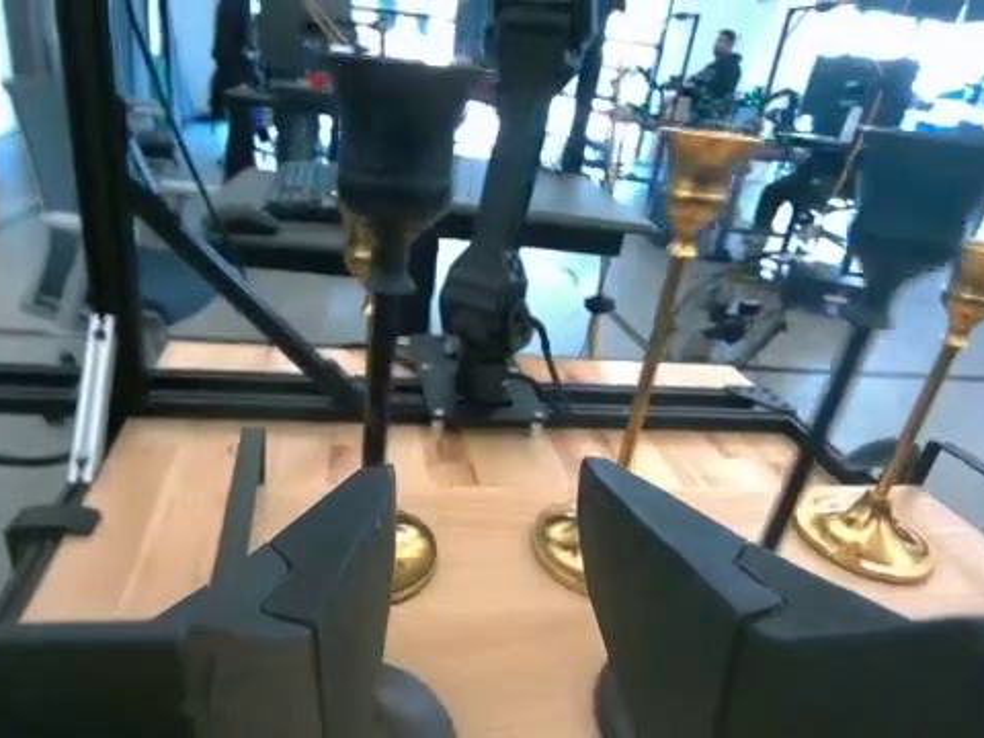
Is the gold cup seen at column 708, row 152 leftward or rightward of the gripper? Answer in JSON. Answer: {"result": "right"}
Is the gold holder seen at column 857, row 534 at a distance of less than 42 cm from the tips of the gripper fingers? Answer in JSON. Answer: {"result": true}
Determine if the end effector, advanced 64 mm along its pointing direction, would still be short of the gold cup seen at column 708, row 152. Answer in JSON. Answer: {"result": true}
